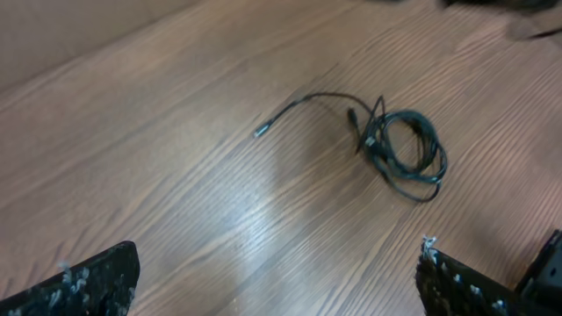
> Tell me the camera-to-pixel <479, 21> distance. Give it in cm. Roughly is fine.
66 centimeters
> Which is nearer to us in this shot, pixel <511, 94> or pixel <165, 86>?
pixel <165, 86>
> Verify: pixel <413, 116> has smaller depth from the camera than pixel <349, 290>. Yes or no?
no
